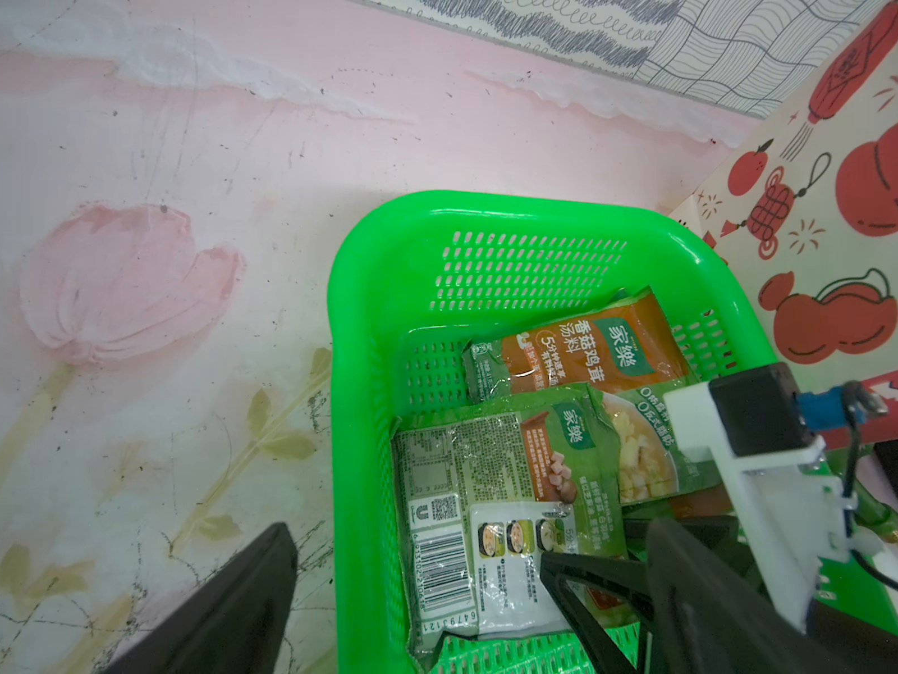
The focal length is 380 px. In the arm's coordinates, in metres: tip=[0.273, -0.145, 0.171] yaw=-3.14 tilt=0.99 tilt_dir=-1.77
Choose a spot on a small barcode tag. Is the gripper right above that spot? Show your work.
Small barcode tag: at (443, 579)
Where the gripper would land: (400, 544)
Gap right in the image ≈ 0.024 m
Gap up in the image ≈ -0.016 m
Image right, in the arm's axes = (cos(yaw), sin(yaw)) = (cos(-3.14), sin(-3.14)) = (-1.000, -0.002)
Image up, in the arm's axes = (-sin(yaw), cos(yaw)) = (0.002, -1.000)
Move = gap right × image right + gap up × image up = 0.024 × (-1.000, -0.002) + (-0.016) × (0.002, -1.000) = (-0.024, 0.016) m
Goal = tip + move = (0.273, -0.145) + (-0.024, 0.016) = (0.249, -0.129) m
Distance to move = √((-0.024)² + 0.016²) = 0.029 m
Lined up (within 0.02 m)? 0.029 ≥ 0.02, so no
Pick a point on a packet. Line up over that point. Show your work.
Packet: at (506, 469)
Where the gripper would land: (400, 544)
Gap right in the image ≈ 0.058 m
Gap up in the image ≈ 0.037 m
Image right, in the arm's axes = (cos(yaw), sin(yaw)) = (cos(-3.14), sin(-3.14)) = (-1.000, -0.002)
Image up, in the arm's axes = (-sin(yaw), cos(yaw)) = (0.002, -1.000)
Move = gap right × image right + gap up × image up = 0.058 × (-1.000, -0.002) + 0.037 × (0.002, -1.000) = (-0.058, -0.037) m
Goal = tip + move = (0.273, -0.145) + (-0.058, -0.037) = (0.215, -0.182) m
Distance to move = √((-0.058)² + (-0.037)²) = 0.069 m
Lined up before moving (within 0.02 m)? 0.069 ≥ 0.02, so no
